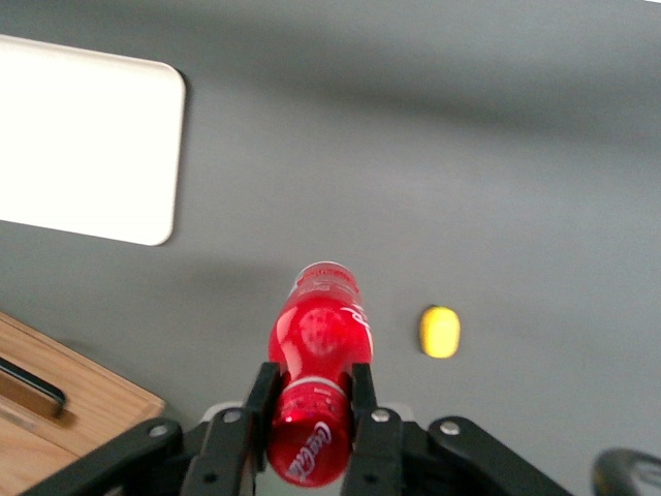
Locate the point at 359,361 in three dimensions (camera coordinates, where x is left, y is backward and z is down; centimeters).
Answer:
(-1.0, -15.7, 4.4)

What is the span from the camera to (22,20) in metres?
0.556

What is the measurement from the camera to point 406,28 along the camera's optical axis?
548mm

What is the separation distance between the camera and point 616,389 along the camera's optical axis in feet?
2.081

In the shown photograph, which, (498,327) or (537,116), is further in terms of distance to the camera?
(498,327)

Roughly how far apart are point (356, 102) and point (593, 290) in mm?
459

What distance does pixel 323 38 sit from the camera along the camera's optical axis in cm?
55.3

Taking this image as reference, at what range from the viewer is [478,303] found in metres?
0.614

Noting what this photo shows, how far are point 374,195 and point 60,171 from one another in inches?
18.62

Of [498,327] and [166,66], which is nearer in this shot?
[166,66]

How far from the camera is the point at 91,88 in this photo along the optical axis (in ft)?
1.872

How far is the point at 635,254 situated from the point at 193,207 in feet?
2.204

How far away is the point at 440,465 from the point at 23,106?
730 millimetres

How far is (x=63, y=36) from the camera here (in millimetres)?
559

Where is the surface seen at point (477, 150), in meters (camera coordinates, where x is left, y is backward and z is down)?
(-0.207, -0.575, -0.143)

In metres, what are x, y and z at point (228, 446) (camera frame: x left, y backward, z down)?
(0.025, -0.095, 0.048)

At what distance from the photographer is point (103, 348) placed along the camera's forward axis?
2.102ft

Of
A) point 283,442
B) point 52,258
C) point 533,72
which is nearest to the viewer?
point 283,442

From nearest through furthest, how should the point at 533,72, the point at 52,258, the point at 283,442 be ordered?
the point at 283,442, the point at 533,72, the point at 52,258

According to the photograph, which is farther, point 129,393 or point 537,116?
point 129,393

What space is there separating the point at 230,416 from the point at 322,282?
4.33 inches

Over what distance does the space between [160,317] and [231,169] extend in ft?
0.859

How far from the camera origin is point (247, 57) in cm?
55.9
